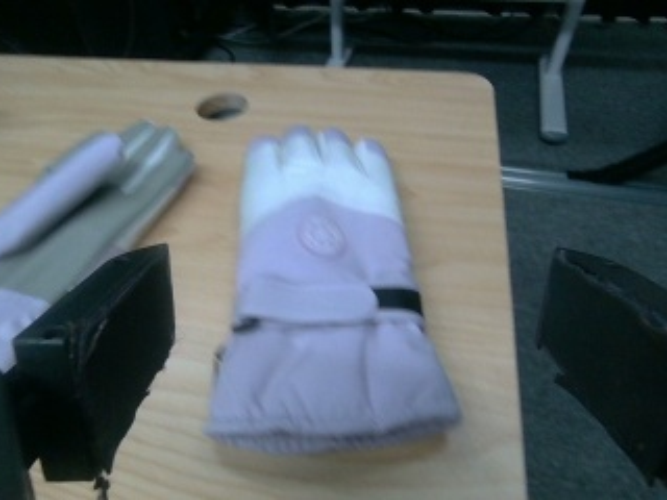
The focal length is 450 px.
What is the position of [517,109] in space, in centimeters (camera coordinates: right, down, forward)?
(59.9, -45.8, 150.1)

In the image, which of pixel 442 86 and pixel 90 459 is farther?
pixel 442 86

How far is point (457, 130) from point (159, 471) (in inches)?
13.15

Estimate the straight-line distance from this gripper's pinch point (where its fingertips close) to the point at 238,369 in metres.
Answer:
0.124

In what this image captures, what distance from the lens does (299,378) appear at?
20.9 centimetres

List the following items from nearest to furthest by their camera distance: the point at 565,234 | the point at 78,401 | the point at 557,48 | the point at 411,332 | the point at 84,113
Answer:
the point at 78,401, the point at 411,332, the point at 84,113, the point at 565,234, the point at 557,48

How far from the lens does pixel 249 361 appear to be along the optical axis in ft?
0.710

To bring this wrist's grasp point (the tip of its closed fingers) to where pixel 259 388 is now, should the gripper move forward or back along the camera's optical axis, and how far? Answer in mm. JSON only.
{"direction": "forward", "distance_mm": 95}

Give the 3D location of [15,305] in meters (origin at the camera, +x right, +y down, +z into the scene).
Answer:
(-0.178, 0.031, 0.244)

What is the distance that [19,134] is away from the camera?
1.355 ft

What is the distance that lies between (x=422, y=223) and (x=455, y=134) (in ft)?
0.369

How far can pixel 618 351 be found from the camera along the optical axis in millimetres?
73

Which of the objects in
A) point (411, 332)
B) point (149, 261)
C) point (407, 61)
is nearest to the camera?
point (149, 261)

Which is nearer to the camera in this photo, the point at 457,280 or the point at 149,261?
the point at 149,261

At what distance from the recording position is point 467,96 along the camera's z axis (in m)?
0.425

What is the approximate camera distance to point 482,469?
0.697 feet

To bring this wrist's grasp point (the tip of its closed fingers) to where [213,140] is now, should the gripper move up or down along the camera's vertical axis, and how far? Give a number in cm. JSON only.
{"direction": "up", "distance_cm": 10.3}

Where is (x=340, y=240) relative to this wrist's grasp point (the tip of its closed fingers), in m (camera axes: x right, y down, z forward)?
(0.001, -0.012, 0.152)

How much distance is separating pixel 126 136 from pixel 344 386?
0.946 feet

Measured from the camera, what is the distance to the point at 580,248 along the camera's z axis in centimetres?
111.0

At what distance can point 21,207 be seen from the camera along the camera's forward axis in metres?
0.276

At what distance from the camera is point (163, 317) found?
0.280 ft

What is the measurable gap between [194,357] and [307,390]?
0.083 m

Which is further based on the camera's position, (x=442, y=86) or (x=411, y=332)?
(x=442, y=86)

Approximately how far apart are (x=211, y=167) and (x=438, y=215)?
18.6cm

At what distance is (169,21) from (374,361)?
168.4cm

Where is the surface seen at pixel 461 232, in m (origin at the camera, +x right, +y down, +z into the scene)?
(0.087, -0.012, 0.312)
